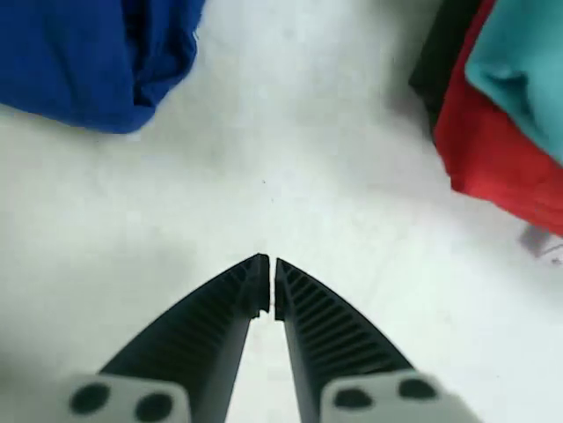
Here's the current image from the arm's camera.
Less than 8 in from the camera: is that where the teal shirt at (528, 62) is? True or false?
true
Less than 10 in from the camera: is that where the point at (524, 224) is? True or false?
true
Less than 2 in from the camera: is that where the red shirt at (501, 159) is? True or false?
false
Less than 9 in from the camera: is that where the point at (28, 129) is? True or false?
true
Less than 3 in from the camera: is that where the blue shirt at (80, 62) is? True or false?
false
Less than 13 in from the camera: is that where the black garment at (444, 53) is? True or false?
true
